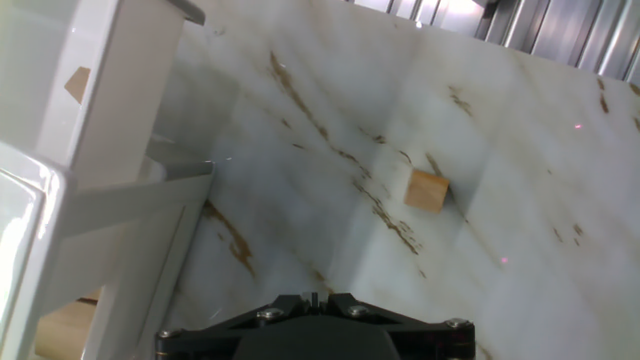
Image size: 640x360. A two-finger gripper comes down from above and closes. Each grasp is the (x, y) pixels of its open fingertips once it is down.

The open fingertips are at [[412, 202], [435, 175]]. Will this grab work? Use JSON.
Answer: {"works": false, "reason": "too_narrow"}

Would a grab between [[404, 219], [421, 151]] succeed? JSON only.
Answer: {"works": true}

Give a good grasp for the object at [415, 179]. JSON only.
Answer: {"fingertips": [[395, 180], [454, 197]]}

